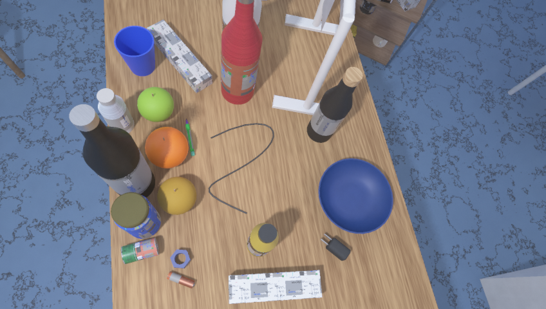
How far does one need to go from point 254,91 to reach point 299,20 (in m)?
0.247

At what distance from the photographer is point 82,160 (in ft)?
4.963

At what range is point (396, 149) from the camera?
1.742m

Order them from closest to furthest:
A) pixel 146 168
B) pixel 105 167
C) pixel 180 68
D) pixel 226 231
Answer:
pixel 105 167 < pixel 146 168 < pixel 226 231 < pixel 180 68

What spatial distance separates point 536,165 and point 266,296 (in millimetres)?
1820

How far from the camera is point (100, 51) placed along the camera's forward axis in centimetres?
171.2

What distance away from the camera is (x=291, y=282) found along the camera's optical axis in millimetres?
655

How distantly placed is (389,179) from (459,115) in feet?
4.320

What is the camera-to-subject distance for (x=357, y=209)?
29.84 inches

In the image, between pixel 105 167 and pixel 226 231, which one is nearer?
pixel 105 167

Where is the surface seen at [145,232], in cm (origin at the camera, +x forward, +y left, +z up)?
(62.7, 22.6, -13.7)

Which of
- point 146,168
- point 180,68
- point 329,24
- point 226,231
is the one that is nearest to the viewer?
point 146,168

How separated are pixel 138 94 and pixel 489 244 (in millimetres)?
1639

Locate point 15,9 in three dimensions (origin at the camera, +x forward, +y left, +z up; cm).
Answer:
(173.1, 125.8, 71.0)

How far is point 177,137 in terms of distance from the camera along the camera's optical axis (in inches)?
27.15

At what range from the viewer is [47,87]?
1608mm

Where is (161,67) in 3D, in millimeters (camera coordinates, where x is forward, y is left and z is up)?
(820, 259, 201)

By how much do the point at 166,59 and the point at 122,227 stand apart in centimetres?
42.4

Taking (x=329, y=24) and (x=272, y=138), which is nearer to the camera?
(x=272, y=138)

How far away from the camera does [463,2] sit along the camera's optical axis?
2.178 m

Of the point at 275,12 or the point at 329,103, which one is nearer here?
the point at 329,103

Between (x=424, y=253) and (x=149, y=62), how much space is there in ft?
4.579

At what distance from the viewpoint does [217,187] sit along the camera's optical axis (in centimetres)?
73.8
